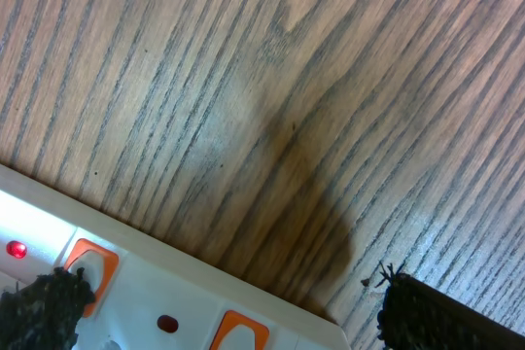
remaining end effector advance to the lit red light at <16, 250> ... 9 millimeters
remaining end effector advance to the orange switch at <87, 267> ... 7 millimeters
sideways and up-down gripper shift to the orange switch at <87, 267> ... 48 millimeters left, then 1 millimeter up
the lit red light at <16, 250> offset above or below gripper aim (wrist camera) ... 7 millimeters up
